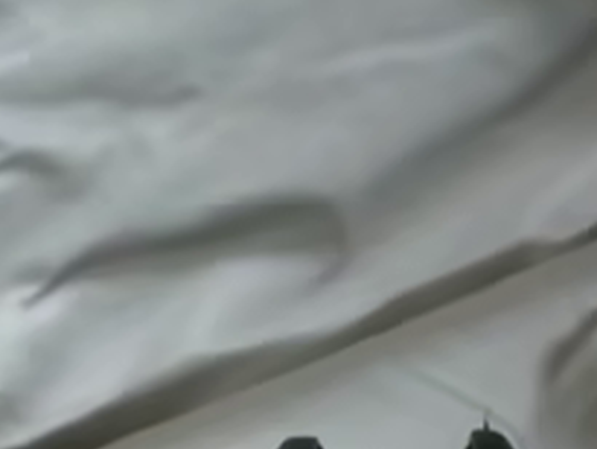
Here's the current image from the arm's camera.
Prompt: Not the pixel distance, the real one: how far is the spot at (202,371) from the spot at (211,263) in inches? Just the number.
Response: 0.9

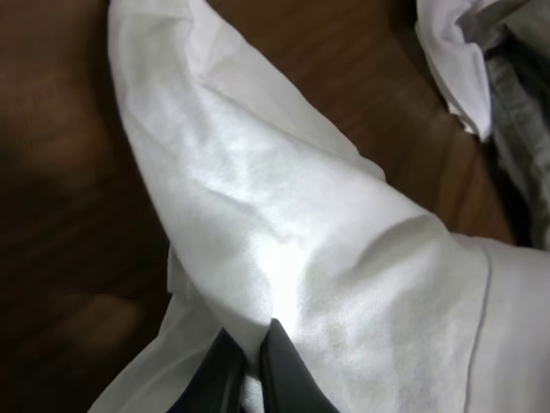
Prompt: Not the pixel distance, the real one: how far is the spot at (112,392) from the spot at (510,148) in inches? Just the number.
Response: 9.8

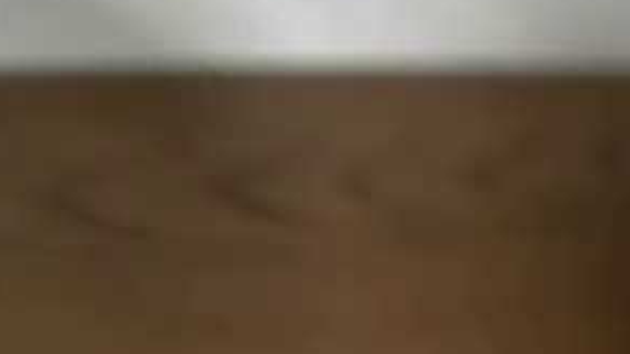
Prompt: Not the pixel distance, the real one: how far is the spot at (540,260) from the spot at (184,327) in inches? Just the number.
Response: 11.0

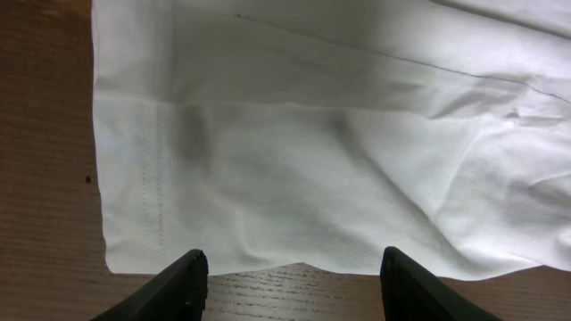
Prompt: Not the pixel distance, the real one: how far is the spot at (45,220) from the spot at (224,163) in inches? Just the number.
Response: 3.3

